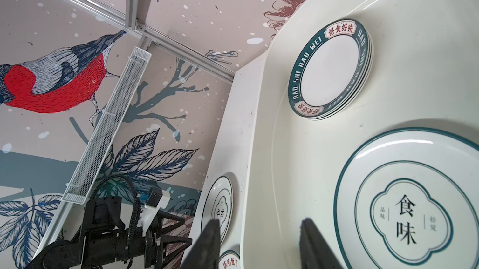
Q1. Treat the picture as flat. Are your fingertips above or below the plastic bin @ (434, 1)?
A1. Below

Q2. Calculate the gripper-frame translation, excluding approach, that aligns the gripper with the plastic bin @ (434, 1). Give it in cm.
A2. 25 centimeters right, 8 centimeters up

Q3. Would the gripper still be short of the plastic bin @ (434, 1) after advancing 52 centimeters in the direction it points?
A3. No

